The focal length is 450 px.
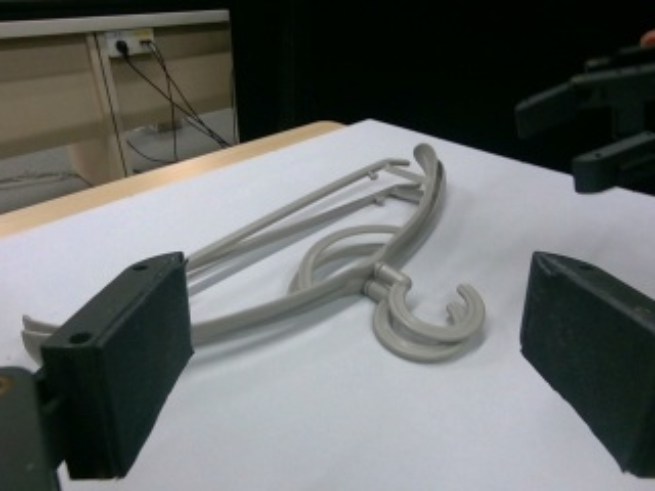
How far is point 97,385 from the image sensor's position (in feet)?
0.21

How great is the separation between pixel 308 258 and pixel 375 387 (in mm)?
123

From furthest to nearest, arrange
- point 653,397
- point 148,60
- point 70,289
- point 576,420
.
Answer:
point 148,60 → point 70,289 → point 576,420 → point 653,397

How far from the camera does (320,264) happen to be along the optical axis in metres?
0.36

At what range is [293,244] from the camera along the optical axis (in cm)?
39.1

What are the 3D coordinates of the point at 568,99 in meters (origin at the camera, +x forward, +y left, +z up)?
(0.291, -0.158, 0.096)

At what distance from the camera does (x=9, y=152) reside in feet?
4.60

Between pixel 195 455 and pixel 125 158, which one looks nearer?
pixel 195 455

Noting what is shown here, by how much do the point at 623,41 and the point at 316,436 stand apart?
0.92 meters

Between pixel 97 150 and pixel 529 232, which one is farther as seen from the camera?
pixel 97 150

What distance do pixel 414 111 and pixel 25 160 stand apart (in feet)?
6.47

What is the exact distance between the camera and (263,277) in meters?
0.35

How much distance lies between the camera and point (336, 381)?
0.869 ft

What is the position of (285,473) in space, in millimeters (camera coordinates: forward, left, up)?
(216, 21, -112)

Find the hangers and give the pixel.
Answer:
[338,240]

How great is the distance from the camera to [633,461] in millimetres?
72

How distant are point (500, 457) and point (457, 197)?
0.30m

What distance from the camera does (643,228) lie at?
1.394 ft
